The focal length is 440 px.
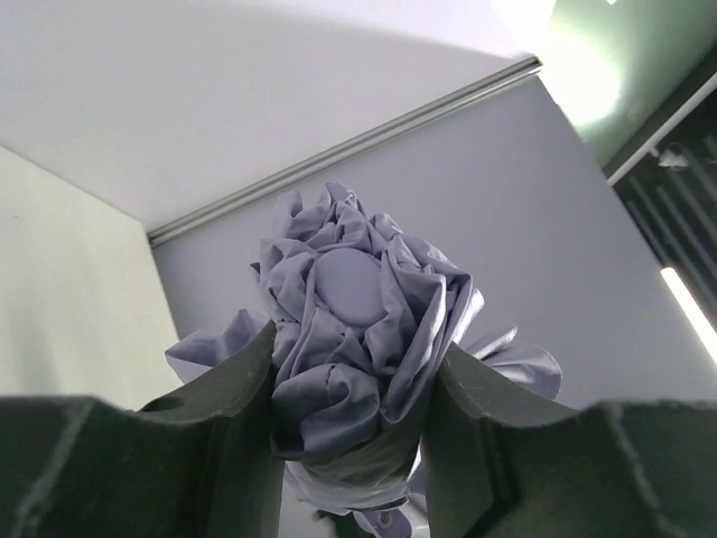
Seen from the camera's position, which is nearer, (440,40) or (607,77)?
(440,40)

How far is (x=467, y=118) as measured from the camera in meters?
0.950

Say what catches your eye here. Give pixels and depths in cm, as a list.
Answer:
- umbrella (351,308): 10.5 cm

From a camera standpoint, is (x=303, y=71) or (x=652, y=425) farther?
(x=303, y=71)

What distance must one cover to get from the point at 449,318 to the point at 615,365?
0.830 m

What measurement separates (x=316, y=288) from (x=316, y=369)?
0.021 m

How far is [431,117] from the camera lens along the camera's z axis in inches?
37.35

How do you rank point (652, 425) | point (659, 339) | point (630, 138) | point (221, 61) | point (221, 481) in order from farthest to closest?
1. point (630, 138)
2. point (659, 339)
3. point (221, 61)
4. point (221, 481)
5. point (652, 425)

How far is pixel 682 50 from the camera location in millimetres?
1760

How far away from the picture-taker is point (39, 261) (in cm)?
56.9

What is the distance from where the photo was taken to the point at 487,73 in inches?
36.88

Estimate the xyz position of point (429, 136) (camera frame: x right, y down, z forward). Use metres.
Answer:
(0.156, -0.283, 0.953)

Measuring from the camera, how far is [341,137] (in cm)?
93.3

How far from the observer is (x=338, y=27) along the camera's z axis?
662 mm

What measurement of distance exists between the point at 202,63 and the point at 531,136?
66.5 centimetres

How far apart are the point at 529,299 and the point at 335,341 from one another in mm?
814

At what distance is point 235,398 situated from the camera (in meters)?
0.080

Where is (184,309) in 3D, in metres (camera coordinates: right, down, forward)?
(-0.375, 0.095, 0.936)
